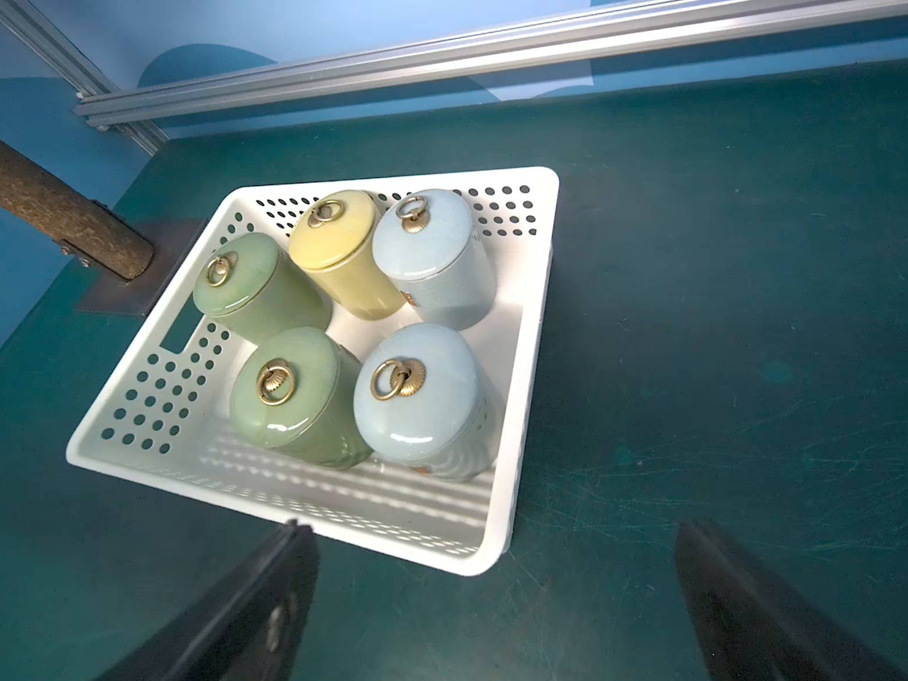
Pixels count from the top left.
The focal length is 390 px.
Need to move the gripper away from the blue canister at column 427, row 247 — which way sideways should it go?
right
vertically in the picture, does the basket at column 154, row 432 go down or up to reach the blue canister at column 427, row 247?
up
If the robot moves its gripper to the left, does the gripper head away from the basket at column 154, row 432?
No.
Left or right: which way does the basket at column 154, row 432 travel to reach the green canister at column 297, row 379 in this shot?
right
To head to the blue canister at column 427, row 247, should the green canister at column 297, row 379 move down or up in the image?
up
